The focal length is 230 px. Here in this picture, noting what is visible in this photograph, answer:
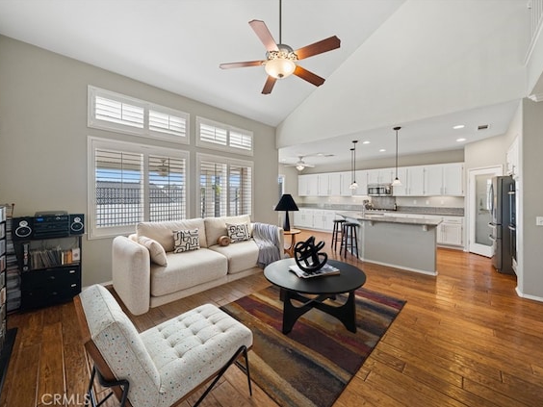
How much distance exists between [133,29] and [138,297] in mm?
3286

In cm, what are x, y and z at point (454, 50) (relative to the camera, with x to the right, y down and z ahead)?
(273, -227, 333)

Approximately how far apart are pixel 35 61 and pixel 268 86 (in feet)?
9.67

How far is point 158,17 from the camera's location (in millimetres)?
2901

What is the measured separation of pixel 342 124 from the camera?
15.2 ft

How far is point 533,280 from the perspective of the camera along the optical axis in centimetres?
290

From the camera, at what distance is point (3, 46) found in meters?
2.80

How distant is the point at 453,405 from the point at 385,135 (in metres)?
4.36

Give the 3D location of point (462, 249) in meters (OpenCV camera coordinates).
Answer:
(4.74, 1.14, 5.57)

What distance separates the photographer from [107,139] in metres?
3.50

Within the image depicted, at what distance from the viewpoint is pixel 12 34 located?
2802 millimetres

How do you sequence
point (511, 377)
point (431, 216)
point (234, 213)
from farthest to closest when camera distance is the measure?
point (431, 216)
point (234, 213)
point (511, 377)

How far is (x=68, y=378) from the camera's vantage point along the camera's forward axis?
176 cm

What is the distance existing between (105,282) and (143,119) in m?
2.59

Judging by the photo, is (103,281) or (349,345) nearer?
(349,345)

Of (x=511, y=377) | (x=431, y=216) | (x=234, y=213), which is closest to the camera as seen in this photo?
(x=511, y=377)

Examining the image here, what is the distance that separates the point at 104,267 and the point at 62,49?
298 centimetres

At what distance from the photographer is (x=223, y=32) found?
329 cm

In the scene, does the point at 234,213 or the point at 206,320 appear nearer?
the point at 206,320

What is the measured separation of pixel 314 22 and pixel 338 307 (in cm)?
390

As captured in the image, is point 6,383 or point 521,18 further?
point 521,18

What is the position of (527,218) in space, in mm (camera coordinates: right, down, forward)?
(3369, 201, 2933)

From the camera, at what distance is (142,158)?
3.86m
